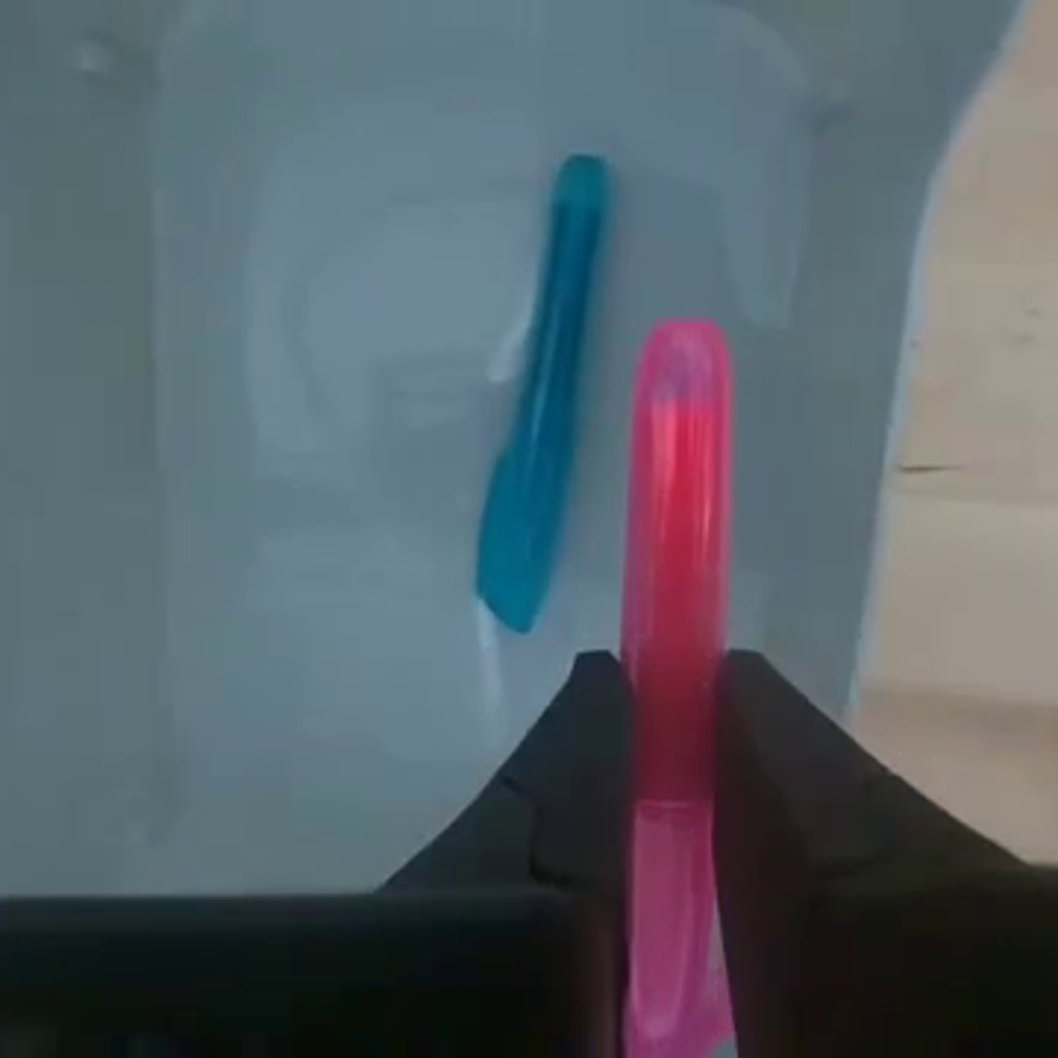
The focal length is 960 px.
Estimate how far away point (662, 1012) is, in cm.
11.3
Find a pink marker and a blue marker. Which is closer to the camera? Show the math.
Pink marker: pixel (680, 415), depth ≈ 10.5 cm
Blue marker: pixel (530, 480), depth ≈ 18.7 cm
Depths: 10.5 < 18.7
Closer to the camera: pink marker
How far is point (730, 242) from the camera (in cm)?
18.0
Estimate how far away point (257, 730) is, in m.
0.212
